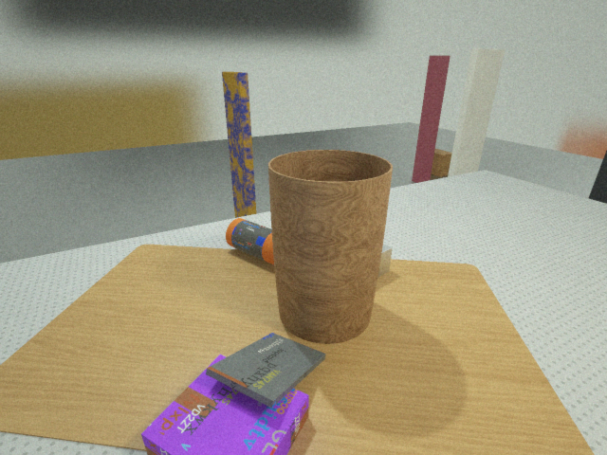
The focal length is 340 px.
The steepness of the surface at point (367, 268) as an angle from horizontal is 88°.
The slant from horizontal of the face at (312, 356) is 22°.
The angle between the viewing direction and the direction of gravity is 65°.
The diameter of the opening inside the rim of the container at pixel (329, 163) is 128 mm.
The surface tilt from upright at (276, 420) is 90°.
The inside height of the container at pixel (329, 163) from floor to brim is 192 mm.
